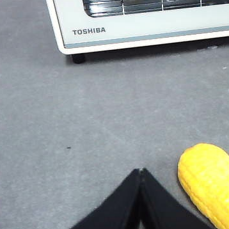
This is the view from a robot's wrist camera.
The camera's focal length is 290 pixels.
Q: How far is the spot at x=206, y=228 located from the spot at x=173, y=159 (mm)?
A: My estimate is 195 millimetres.
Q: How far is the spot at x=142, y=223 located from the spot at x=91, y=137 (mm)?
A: My estimate is 193 millimetres.
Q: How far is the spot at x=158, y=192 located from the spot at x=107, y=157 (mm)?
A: My estimate is 183 millimetres.
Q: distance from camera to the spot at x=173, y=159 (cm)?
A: 27.0 centimetres or so.
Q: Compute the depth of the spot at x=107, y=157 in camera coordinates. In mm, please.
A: 283 millimetres, roughly.
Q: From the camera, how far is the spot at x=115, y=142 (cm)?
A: Close to 29.7 centimetres.
